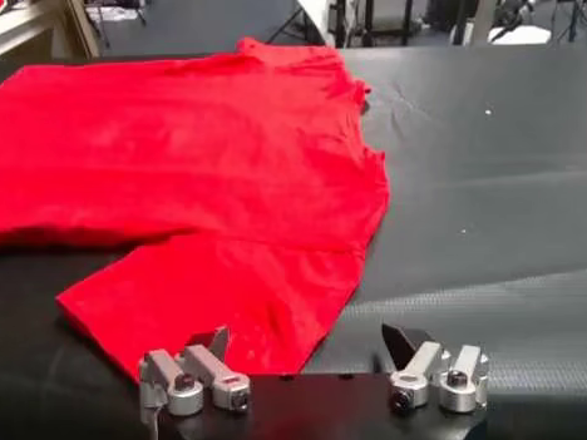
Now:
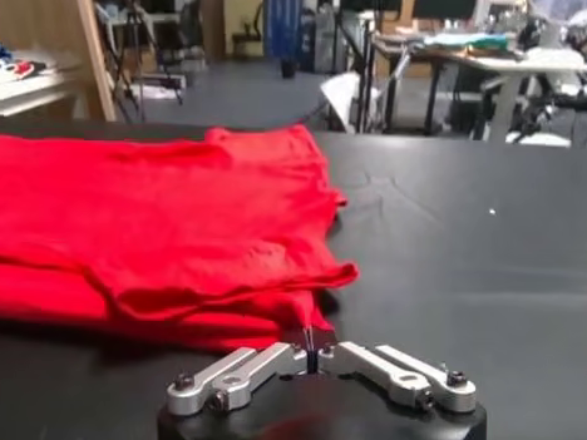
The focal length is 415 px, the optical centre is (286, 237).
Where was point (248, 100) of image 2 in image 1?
[216, 15]
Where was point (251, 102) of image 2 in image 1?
[219, 16]
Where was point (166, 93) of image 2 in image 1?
[125, 13]
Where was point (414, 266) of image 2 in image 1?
[425, 160]
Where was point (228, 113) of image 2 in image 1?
[197, 31]
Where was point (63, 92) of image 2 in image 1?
[40, 25]
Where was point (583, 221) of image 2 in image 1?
[560, 111]
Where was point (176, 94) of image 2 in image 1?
[137, 14]
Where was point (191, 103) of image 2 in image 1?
[155, 22]
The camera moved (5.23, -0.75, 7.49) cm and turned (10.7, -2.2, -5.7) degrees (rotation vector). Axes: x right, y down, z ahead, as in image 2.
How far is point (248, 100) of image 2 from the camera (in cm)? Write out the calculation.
Same point in image 1: (216, 15)
Lens distortion: small
Corrected for the turn = (216, 15) rotated by (-10.7, 2.2, 5.7) degrees = (254, 103)
Parallax in x = 254 - 248 = 6 px, too small to triangulate
Depth by eye ≈ 439.0 cm
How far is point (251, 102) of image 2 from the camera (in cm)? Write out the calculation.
Same point in image 1: (219, 16)
Lens distortion: small
Corrected for the turn = (219, 16) rotated by (-10.7, 2.2, 5.7) degrees = (257, 104)
Parallax in x = 257 - 251 = 6 px, too small to triangulate
Depth by eye ≈ 433.6 cm
